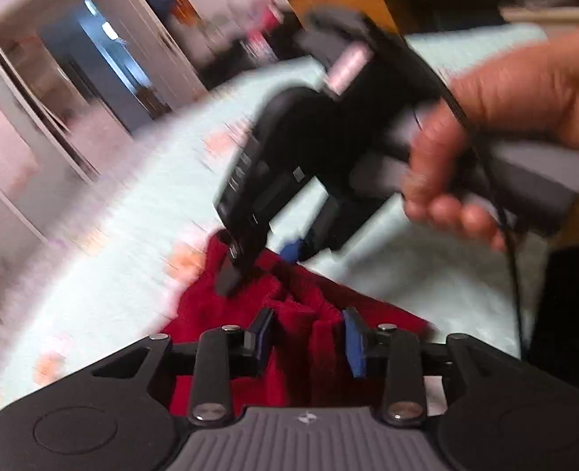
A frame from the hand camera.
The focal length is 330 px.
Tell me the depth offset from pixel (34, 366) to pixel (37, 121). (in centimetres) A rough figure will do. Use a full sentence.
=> The front-to-back separation from pixel (34, 366) back to pixel (37, 121) is 121 centimeters.
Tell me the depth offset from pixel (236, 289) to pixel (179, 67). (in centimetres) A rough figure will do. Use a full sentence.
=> The front-to-back separation from pixel (236, 289) back to pixel (179, 67) is 210 centimeters.
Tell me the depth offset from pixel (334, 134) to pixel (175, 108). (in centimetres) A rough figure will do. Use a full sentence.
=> The front-to-back separation from pixel (334, 134) back to pixel (175, 108) is 270 centimeters.
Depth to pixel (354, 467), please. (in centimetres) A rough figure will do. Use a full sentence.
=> The distance between the lens and pixel (354, 467) is 5 centimeters.
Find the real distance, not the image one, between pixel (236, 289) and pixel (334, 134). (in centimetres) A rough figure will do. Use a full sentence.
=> Between pixel (236, 289) and pixel (334, 134), the distance is 11 centimeters.
